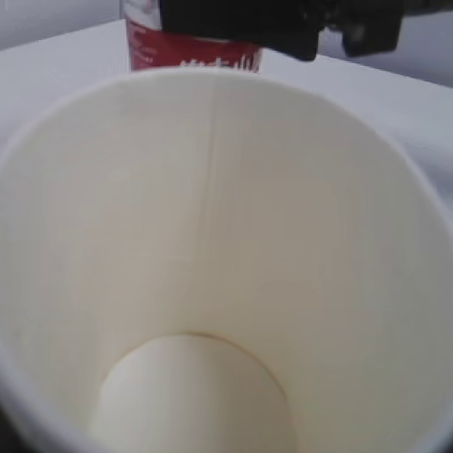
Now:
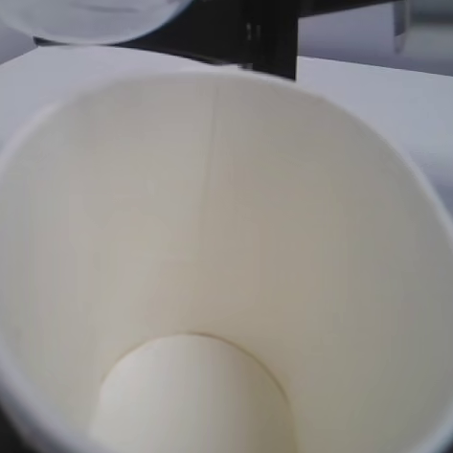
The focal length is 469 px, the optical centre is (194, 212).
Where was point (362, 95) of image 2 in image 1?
[377, 110]
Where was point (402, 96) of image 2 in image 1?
[413, 117]
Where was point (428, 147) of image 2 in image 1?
[429, 157]
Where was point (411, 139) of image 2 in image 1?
[415, 149]
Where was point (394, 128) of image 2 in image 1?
[401, 139]
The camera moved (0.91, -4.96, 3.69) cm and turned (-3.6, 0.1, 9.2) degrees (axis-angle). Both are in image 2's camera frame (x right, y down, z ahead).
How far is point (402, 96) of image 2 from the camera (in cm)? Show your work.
In image 1: (413, 117)
Lens distortion: small
Corrected for the turn = (413, 117) rotated by (3.6, -0.1, -9.2) degrees = (395, 52)
Shift in y = 52 - 96 = -44 px
Pixels from centre = 52 - 212 = -160 px
Depth = (focal length × move down - pixels from centre × move ahead) / shift = (469 × (-4.96) - (-160) × 3.69) / (-44) = (-2326.24 - (-590.4)) / (-44) = -1735.84 / (-44) = 39.5 cm
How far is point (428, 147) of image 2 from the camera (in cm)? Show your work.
In image 1: (429, 157)
Lens distortion: small
Corrected for the turn = (429, 157) rotated by (3.6, -0.1, -9.2) degrees = (416, 90)
Shift in y = 90 - 147 = -57 px
Pixels from centre = 90 - 212 = -122 px
Depth = (focal length × move down - pixels from centre × move ahead) / shift = (469 × (-4.96) - (-122) × 3.69) / (-57) = (-2326.24 - (-450.18)) / (-57) = -1876.06 / (-57) = 32.9 cm
